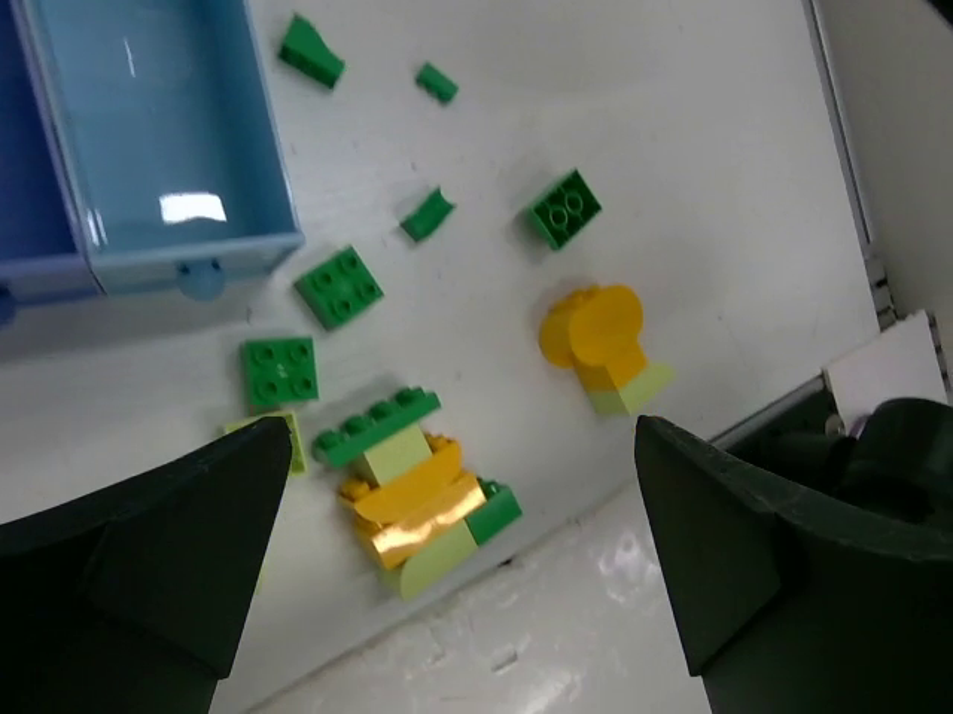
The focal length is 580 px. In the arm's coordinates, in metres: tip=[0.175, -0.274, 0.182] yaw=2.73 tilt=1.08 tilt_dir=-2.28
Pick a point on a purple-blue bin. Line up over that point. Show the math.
Purple-blue bin: pixel (45, 268)
Going straight down, the gripper lands at: (311, 430)
Error right in the picture ≈ -0.104 m
Error up in the picture ≈ 0.053 m
Picture right, in the arm's axes = (cos(yaw), sin(yaw)) = (cos(2.73), sin(2.73)) = (-0.916, 0.400)
Picture up, in the arm's axes = (-sin(yaw), cos(yaw)) = (-0.400, -0.916)
Move = error right * picture right + error up * picture up = -0.104 * (-0.916, 0.400) + 0.053 * (-0.400, -0.916) = (0.074, -0.090) m
New position = tip + move = (0.175, -0.274) + (0.074, -0.090) = (0.249, -0.364) m
Distance to move = sqrt(0.074^2 + (-0.090)^2) = 0.117 m
Lined up before moving (within 0.02 m)? 0.117 >= 0.02, so no
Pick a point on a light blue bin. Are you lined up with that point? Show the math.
Light blue bin: pixel (160, 112)
Going straight down, the gripper lands at: (311, 430)
Error right in the picture ≈ -0.077 m
Error up in the picture ≈ 0.149 m
Picture right, in the arm's axes = (cos(yaw), sin(yaw)) = (cos(2.73), sin(2.73)) = (-0.916, 0.400)
Picture up, in the arm's axes = (-sin(yaw), cos(yaw)) = (-0.400, -0.916)
Move = error right * picture right + error up * picture up = -0.077 * (-0.916, 0.400) + 0.149 * (-0.400, -0.916) = (0.011, -0.167) m
New position = tip + move = (0.175, -0.274) + (0.011, -0.167) = (0.186, -0.441) m
Distance to move = sqrt(0.011^2 + (-0.167)^2) = 0.167 m
Lined up (within 0.02 m)? 0.167 >= 0.02, so no
